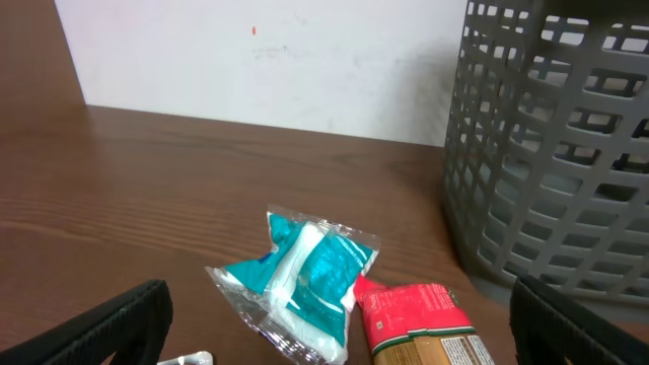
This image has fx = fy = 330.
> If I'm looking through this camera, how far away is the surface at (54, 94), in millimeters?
584 millimeters
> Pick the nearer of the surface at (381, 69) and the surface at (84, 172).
the surface at (84, 172)
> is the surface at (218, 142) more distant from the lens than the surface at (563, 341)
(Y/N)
Y
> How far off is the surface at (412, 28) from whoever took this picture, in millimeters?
511 millimeters
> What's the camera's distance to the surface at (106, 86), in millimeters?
628 millimeters
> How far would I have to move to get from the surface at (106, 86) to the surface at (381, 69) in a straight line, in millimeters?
521 millimeters
